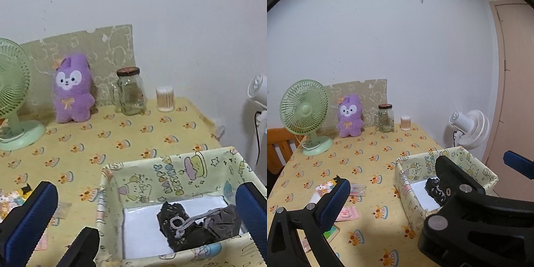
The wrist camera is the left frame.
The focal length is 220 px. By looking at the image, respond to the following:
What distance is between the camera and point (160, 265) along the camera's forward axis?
0.546ft

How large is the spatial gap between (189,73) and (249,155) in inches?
20.93

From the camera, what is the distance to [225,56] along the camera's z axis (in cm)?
72.2

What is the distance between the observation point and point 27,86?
52.8 centimetres

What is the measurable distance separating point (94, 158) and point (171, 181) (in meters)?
0.24

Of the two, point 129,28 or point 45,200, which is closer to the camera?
point 45,200

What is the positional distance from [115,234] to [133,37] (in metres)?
0.62

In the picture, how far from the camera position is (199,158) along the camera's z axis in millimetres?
298

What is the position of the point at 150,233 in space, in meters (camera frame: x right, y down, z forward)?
(0.023, 0.144, 0.289)

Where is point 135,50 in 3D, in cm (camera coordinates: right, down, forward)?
(0.4, -28.1, 70.2)

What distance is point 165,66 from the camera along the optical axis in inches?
28.88

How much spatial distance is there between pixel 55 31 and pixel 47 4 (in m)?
0.10

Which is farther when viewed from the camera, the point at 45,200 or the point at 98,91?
the point at 98,91

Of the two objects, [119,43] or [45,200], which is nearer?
[45,200]

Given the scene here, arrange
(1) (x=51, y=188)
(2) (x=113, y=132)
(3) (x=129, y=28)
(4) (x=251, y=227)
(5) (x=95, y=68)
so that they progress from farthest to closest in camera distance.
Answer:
1. (5) (x=95, y=68)
2. (3) (x=129, y=28)
3. (2) (x=113, y=132)
4. (1) (x=51, y=188)
5. (4) (x=251, y=227)

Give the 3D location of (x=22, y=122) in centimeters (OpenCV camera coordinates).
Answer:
(-38.7, -3.5, 68.5)

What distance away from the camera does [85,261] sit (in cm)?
8.6

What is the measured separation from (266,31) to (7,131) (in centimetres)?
101.6

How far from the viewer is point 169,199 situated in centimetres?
32.4

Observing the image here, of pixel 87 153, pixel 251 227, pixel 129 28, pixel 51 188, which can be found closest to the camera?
pixel 251 227

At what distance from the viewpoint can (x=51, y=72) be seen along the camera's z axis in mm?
716

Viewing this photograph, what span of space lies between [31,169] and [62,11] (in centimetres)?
51.1

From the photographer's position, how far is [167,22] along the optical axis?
0.66 meters
